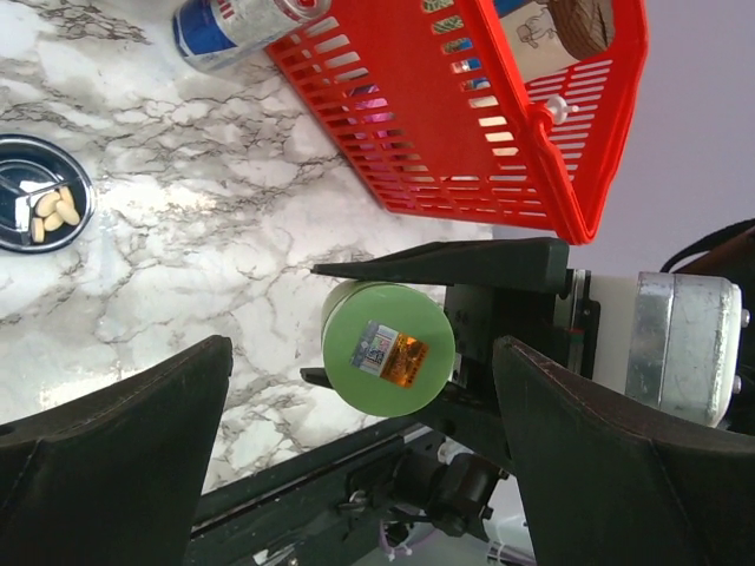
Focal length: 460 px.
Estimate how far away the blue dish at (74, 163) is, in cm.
29.6
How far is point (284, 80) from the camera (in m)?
0.448
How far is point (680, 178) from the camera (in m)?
0.623
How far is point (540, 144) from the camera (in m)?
0.331
